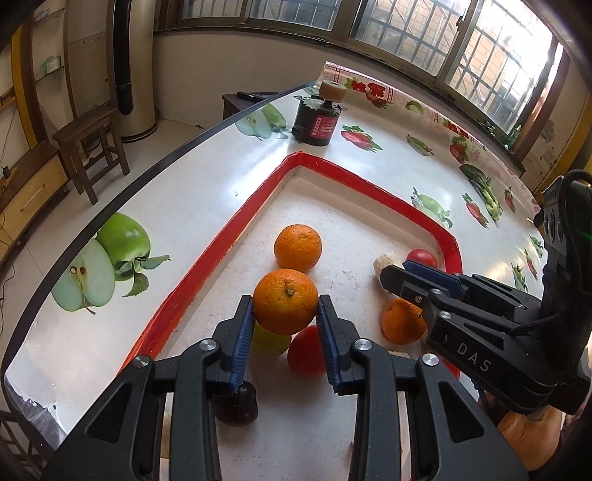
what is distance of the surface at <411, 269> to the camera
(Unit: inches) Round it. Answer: Maybe 6 in.
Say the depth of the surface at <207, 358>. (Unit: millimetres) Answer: The surface at <207, 358> sits about 71 mm away.
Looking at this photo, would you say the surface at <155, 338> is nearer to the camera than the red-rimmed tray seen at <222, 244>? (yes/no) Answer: yes
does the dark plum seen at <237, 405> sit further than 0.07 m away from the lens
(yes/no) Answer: yes
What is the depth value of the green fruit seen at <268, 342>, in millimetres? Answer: Maybe 124 mm.
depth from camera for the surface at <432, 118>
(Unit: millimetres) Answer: Its depth is about 386 mm.
